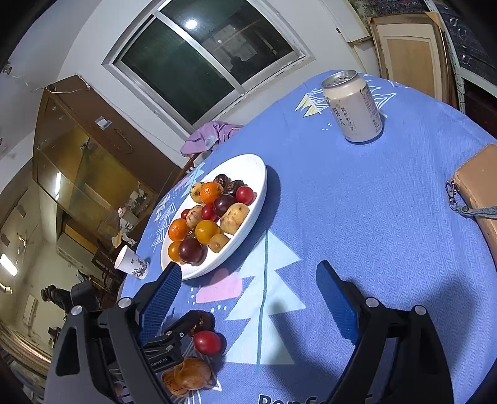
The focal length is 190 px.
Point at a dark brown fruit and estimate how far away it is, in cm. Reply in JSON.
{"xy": [223, 202], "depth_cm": 28.2}
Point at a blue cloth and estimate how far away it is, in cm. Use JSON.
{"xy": [370, 209], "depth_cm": 16.4}
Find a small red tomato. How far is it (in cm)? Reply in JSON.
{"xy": [207, 342], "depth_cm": 16.5}
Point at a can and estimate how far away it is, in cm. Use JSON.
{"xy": [345, 91], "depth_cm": 17.0}
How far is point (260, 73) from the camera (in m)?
1.131
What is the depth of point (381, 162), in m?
0.181
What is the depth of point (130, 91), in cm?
105.0
